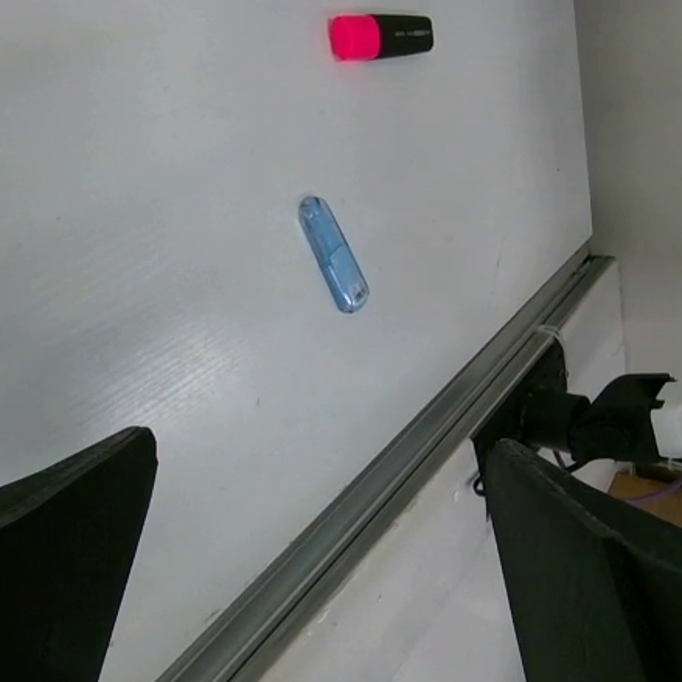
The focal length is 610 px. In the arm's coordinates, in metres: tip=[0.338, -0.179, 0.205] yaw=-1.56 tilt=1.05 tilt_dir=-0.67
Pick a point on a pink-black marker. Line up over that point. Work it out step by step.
Pink-black marker: at (361, 38)
Spot straight below the gripper: (17, 370)
Offset right in the picture ≈ 0.214 m
Offset up in the picture ≈ 0.200 m
Picture right, in the arm's axes = (cos(yaw), sin(yaw)) = (cos(-1.56), sin(-1.56)) = (0.011, -1.000)
Picture up, in the arm's axes = (-sin(yaw), cos(yaw)) = (1.000, 0.011)
Move = offset right · picture right + offset up · picture up = 0.214 · (0.011, -1.000) + 0.200 · (1.000, 0.011) = (0.202, -0.212) m
Target = tip + move = (0.338, -0.179) + (0.202, -0.212) = (0.540, -0.391) m
Length of the move = √(0.202² + (-0.212)²) = 0.293 m
Lined up to begin with (within 0.02 m)? 0.293 ≥ 0.02, so no
